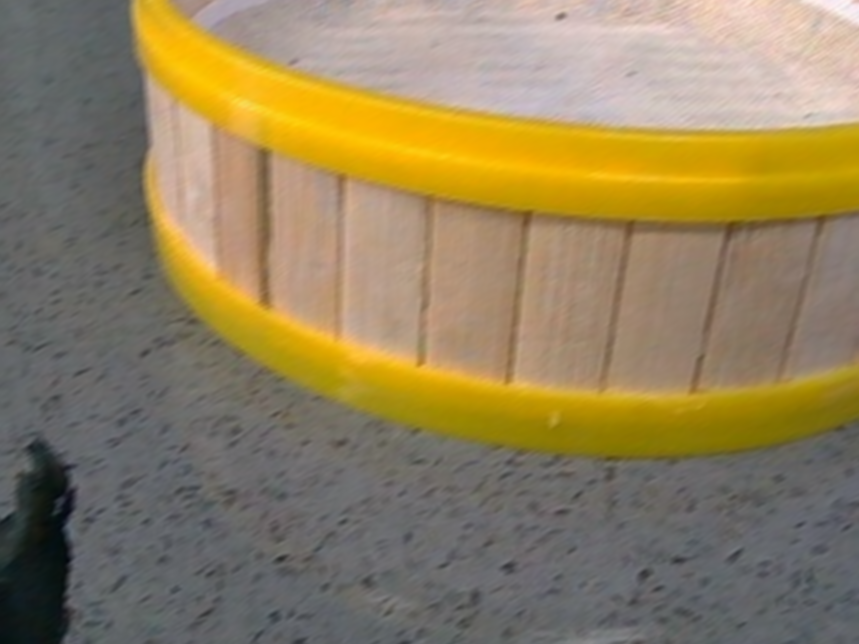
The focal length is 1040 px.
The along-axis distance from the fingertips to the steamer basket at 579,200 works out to 8.3 centimetres.
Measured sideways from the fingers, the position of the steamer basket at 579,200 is 2.2 centimetres to the right.
